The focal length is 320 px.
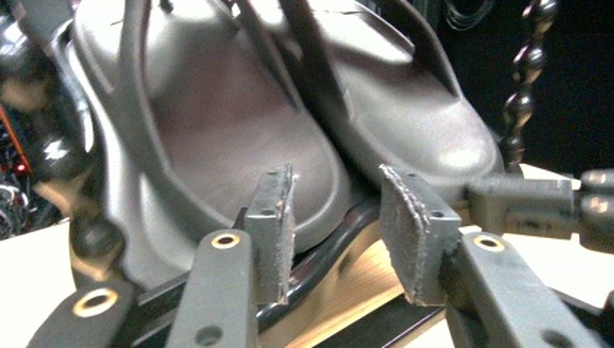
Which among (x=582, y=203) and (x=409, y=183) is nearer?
(x=409, y=183)

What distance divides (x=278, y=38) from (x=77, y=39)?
15.8 cm

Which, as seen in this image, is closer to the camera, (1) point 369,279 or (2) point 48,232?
(1) point 369,279

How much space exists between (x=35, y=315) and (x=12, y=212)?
1.413 m

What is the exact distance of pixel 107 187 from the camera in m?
0.163

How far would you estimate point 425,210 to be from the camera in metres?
0.076

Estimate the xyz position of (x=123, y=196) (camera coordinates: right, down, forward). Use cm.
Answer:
(-9.5, 1.1, 16.2)

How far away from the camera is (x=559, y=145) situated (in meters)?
1.010

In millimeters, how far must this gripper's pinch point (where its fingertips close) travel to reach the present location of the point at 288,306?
52

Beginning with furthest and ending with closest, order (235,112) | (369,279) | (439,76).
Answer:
(369,279) > (439,76) > (235,112)

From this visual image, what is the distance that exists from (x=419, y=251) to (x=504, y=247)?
0.059 feet

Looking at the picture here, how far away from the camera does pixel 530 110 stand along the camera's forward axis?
0.208 m

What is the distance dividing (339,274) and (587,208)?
0.107 meters

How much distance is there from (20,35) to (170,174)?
8.1 centimetres

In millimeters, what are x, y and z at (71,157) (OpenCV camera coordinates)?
(-67, -5, 89)

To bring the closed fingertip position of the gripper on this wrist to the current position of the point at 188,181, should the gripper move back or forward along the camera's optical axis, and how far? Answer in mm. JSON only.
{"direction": "forward", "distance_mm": 37}

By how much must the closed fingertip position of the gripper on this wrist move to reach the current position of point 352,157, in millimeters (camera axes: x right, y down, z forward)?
(16, -17, 64)

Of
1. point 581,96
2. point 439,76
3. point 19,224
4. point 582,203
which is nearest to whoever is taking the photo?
point 582,203

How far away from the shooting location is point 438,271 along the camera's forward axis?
0.249 ft

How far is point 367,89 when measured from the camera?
0.199 meters

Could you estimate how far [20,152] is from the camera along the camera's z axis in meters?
1.511

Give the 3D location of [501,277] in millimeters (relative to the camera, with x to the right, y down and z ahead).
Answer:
(36, 19, 57)

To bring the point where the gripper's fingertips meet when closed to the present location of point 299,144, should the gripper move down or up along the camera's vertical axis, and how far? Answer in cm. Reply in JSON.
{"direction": "up", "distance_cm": 2.4}

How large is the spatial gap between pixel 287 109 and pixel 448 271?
13.8 cm

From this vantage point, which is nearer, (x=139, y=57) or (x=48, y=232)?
(x=139, y=57)

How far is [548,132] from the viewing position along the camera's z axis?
1031 millimetres

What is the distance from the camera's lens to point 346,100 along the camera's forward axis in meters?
0.180
